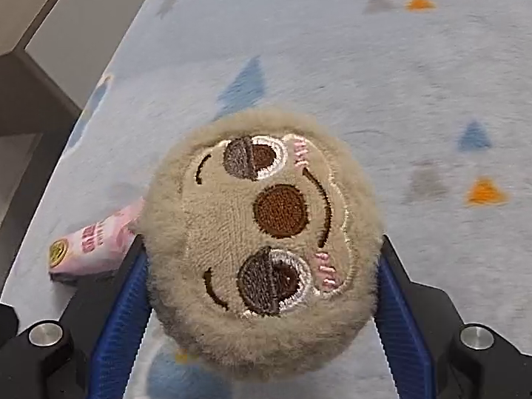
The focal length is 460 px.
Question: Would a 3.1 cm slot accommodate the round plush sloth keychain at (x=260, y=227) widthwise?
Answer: No

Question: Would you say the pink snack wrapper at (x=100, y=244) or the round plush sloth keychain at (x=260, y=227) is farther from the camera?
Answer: The pink snack wrapper

